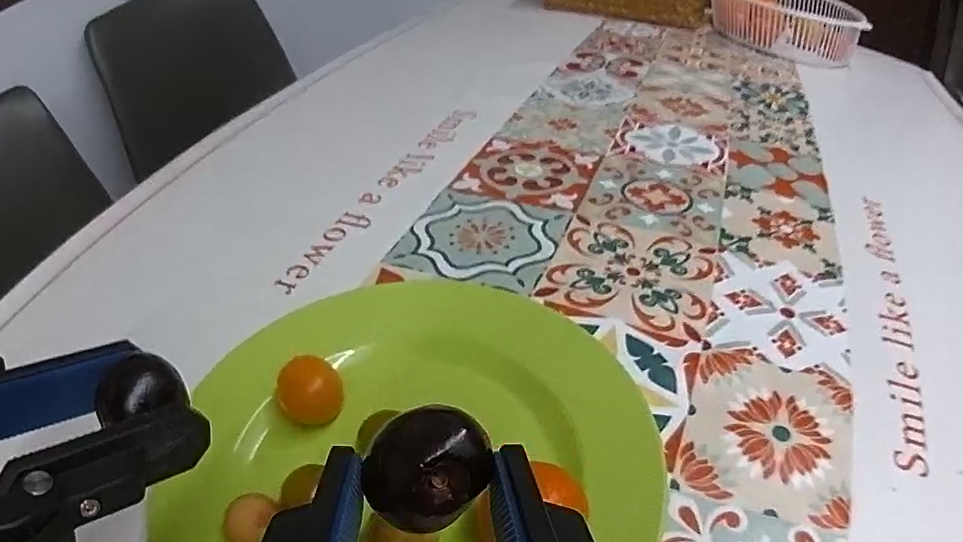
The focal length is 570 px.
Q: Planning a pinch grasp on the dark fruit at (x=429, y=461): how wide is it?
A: 29 mm.
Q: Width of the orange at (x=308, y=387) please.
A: 32 mm.
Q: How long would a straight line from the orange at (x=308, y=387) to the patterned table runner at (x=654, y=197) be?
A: 279 mm.
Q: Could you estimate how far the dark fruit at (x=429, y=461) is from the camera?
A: 113 mm.
